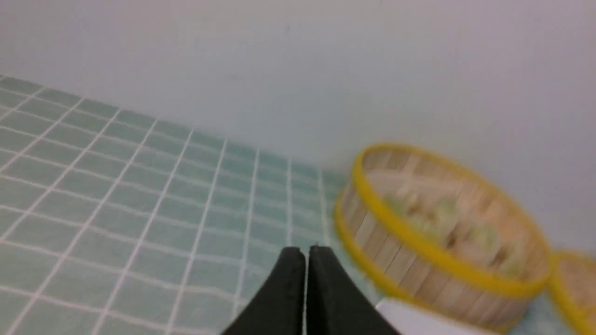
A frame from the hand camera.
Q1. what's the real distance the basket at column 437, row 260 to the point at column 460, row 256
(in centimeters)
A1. 9.8 centimeters or so.

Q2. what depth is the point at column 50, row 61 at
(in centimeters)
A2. Looks like 53.1 centimeters.

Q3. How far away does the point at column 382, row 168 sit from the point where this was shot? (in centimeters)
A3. Approximately 61.8 centimeters.

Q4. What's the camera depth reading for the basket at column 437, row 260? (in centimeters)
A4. Roughly 41.4 centimeters.

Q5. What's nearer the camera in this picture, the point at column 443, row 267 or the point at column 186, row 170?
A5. The point at column 443, row 267.

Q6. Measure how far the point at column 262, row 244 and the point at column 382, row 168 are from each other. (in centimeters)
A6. ~25.6 centimeters

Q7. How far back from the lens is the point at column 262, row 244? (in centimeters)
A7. 43.6 centimeters or so.

